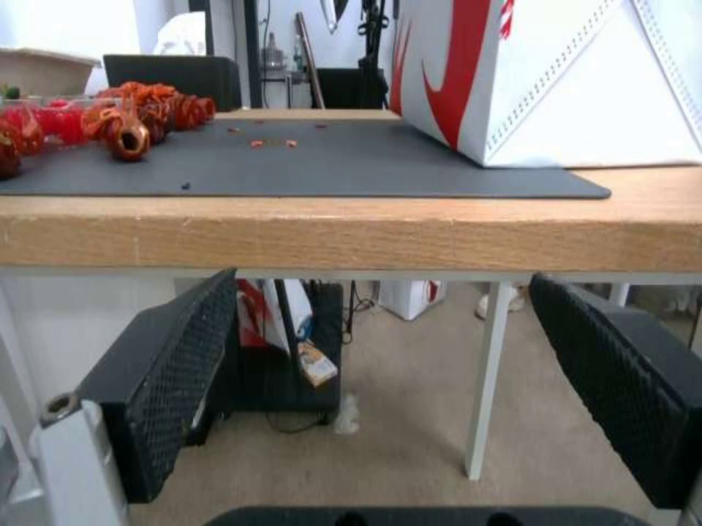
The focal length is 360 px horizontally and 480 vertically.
depth separation the spot at pixel (490, 20) to the spot at pixel (430, 306): 58.1 inches.
closer to viewer the spot at pixel (213, 128) vs the spot at pixel (363, 240): The spot at pixel (363, 240).
the spot at pixel (676, 463) depth (from camera): 2.8 inches.
the spot at pixel (277, 432) depth value: 43.9 inches.
depth reading for the spot at pixel (665, 494): 2.9 inches.
measured distance the spot at pixel (363, 240) to the spot at pixel (676, 463): 5.1 inches.
est. distance the spot at pixel (213, 128) to the spot at pixel (490, 20): 13.9 inches.
